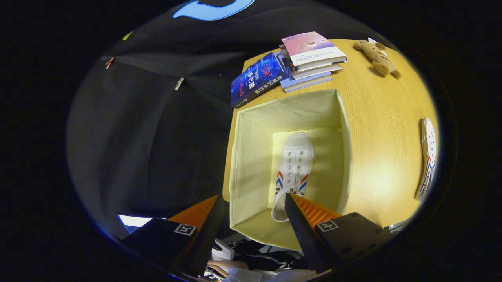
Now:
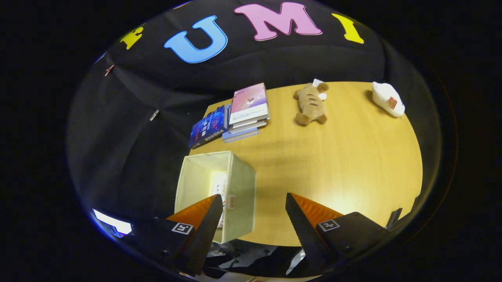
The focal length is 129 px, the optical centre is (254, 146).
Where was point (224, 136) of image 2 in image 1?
[284, 84]
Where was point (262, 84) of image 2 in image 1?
[315, 32]
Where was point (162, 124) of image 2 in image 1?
[190, 92]
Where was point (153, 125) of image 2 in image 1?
[179, 95]
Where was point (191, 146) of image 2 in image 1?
[235, 104]
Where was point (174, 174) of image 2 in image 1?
[214, 146]
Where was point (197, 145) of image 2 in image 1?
[244, 101]
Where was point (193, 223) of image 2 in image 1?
on the gripper
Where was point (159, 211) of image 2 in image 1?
[199, 192]
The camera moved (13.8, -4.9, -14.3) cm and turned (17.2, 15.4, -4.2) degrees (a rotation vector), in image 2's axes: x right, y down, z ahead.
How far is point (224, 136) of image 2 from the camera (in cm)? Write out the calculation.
Match in image 1: (284, 84)
Lens distortion: too large to triangulate
Estimated depth ~ 56.4 cm
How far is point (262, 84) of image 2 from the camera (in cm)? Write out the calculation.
Match in image 1: (315, 32)
Lens distortion: too large to triangulate
Estimated depth ~ 56.9 cm
